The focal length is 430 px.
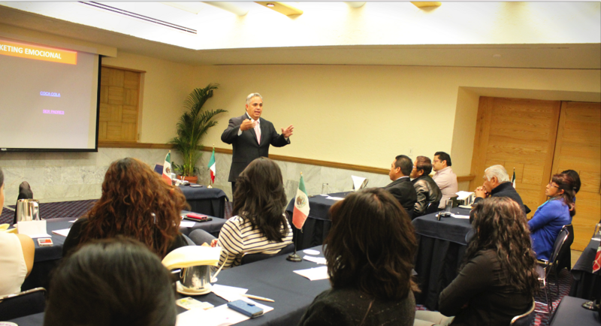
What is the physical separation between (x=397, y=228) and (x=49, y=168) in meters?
7.50

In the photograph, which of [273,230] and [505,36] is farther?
[505,36]

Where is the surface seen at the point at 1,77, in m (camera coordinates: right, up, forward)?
(-4.48, 1.28, 6.52)

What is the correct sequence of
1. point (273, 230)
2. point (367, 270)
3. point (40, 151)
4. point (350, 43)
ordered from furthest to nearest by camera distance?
point (40, 151) > point (350, 43) > point (273, 230) > point (367, 270)

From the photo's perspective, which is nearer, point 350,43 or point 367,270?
point 367,270

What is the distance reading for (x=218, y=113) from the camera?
9.05 m

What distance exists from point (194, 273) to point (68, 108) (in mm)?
6649

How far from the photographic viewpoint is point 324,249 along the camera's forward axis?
154 cm

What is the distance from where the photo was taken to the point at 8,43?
652 cm

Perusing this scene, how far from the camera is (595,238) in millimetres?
3928

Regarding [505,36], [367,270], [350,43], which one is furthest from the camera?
[350,43]

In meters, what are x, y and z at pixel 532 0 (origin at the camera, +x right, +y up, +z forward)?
(2.44, 1.72, 4.59)

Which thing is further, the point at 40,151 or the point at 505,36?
the point at 40,151

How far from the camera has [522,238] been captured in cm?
209

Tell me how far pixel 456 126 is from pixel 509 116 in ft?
3.68

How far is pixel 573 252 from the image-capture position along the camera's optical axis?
21.2 feet

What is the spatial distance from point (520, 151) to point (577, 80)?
1468mm

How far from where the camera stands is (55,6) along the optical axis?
5.73m

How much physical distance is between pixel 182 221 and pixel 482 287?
7.44ft

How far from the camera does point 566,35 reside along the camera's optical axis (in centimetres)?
450

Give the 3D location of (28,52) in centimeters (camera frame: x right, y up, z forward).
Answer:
(-422, 172, 675)

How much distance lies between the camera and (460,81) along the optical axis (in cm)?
647

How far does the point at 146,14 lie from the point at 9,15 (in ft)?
5.89
